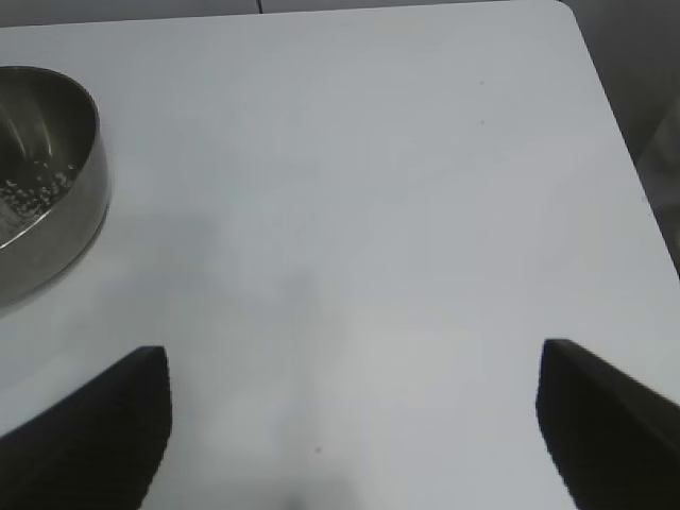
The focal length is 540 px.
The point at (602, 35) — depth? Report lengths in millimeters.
676

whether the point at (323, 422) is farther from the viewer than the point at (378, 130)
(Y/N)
N

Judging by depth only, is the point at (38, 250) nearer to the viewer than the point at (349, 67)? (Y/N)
Y

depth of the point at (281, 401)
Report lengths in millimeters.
329

